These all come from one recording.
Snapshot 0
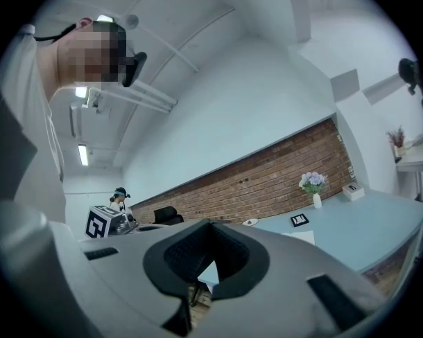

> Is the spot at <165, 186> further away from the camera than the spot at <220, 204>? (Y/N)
Y
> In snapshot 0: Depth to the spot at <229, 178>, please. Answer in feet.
3.9 ft or so.
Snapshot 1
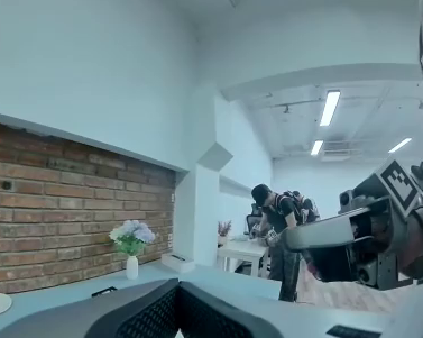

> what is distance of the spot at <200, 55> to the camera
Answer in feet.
Somewhere near 5.1 ft.
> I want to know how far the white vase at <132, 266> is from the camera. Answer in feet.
Somewhere near 2.3 ft.
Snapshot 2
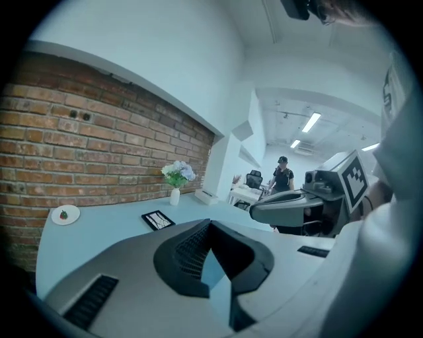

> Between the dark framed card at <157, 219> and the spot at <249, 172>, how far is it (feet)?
About 11.2 ft.
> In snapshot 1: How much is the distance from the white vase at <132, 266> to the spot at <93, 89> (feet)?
Just about 2.8 ft.
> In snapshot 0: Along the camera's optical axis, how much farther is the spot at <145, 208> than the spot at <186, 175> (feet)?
Roughly 3.7 ft farther from the camera.
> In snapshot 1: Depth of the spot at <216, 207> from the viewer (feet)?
5.0 ft from the camera.
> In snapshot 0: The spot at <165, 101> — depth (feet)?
Somewhere near 5.0 ft.
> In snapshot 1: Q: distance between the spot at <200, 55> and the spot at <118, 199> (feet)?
Around 5.0 ft.
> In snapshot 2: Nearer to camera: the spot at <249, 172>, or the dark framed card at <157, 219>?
That would be the dark framed card at <157, 219>.
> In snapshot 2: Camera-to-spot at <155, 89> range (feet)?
It's 1.3 ft away.
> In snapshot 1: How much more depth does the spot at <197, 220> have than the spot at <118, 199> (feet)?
by 1.2 ft
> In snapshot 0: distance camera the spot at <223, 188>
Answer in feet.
Estimated at 4.0 ft.
